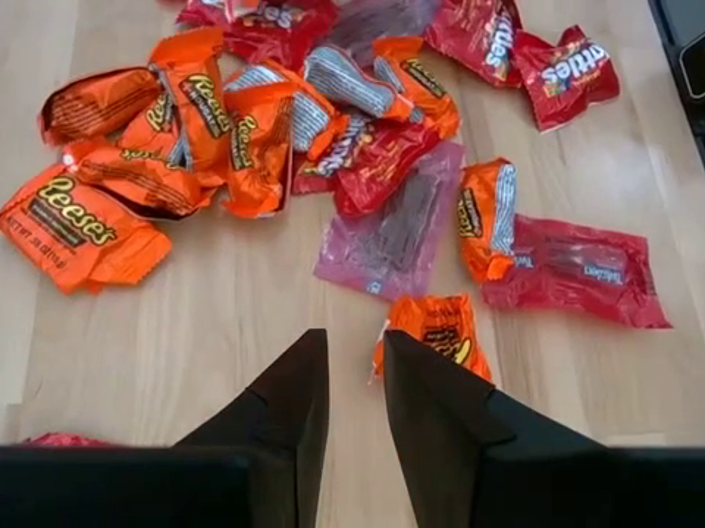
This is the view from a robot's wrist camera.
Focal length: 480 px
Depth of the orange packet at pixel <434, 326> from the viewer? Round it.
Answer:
The orange packet at pixel <434, 326> sits about 24 cm away.
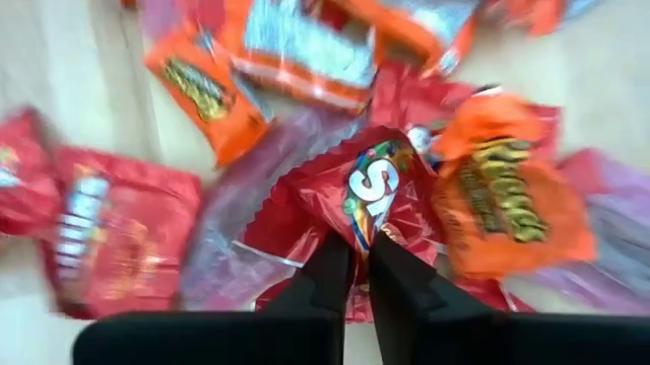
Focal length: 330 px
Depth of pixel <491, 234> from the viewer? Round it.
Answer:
Pixel <491, 234> sits about 12 cm away.
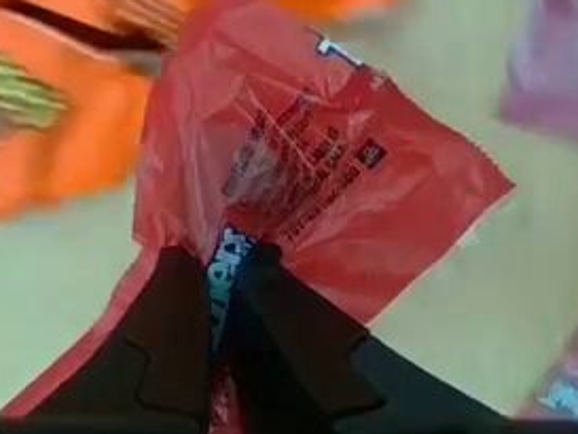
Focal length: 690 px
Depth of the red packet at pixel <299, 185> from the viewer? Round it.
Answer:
The red packet at pixel <299, 185> sits about 10 cm away.
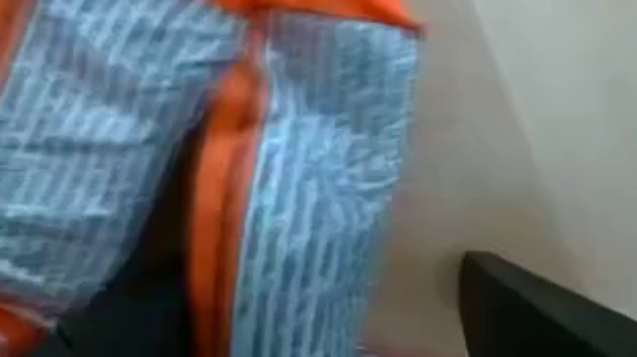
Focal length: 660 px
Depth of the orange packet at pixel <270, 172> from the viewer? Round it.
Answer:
The orange packet at pixel <270, 172> sits about 8 cm away.
